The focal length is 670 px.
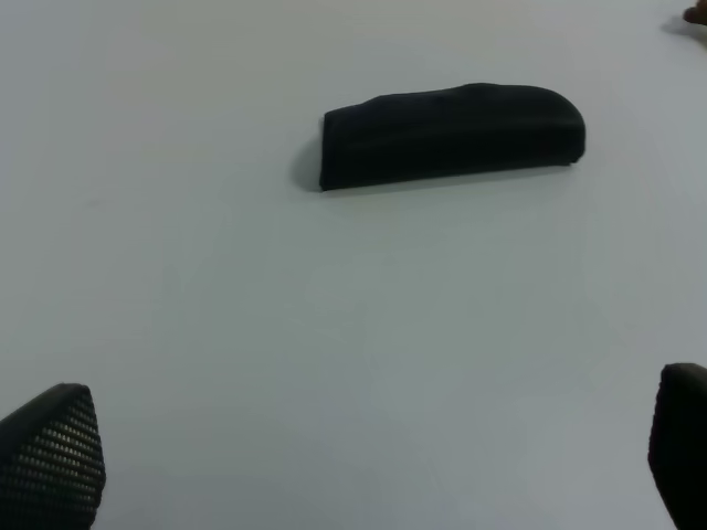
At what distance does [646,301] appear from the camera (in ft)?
1.351

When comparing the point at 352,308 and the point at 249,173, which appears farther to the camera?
the point at 249,173

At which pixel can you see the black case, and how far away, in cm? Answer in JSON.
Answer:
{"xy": [446, 134], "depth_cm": 44.0}

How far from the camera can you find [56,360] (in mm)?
388

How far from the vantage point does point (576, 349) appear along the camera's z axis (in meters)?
0.394

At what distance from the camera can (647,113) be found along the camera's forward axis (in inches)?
19.75

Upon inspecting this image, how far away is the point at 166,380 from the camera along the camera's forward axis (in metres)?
0.382

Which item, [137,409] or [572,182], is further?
[572,182]

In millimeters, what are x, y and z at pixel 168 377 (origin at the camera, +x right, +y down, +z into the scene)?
(-107, 63, 383)

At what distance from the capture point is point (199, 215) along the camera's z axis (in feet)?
1.460

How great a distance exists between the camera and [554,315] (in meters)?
0.407

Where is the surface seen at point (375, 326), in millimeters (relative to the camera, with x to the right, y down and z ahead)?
(11, 36, 402)

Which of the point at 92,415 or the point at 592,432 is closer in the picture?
the point at 92,415

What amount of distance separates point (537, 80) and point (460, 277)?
0.640ft

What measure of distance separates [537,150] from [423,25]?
0.170 metres

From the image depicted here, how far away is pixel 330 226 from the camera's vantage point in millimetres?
442

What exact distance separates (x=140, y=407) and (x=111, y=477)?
39 mm
